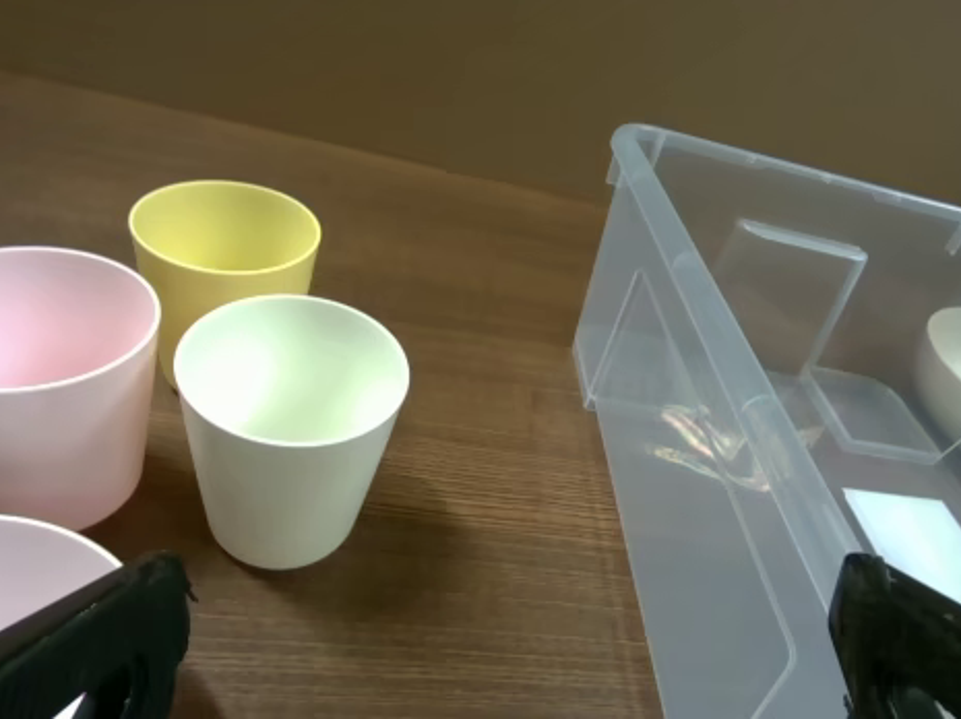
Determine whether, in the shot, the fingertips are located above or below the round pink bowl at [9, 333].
Below.

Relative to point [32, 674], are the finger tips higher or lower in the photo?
Higher.

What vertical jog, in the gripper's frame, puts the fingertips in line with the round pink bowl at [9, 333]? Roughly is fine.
Down by 0.03 m.

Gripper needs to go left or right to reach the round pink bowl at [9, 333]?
Left!

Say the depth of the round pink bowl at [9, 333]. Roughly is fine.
0.24 m.

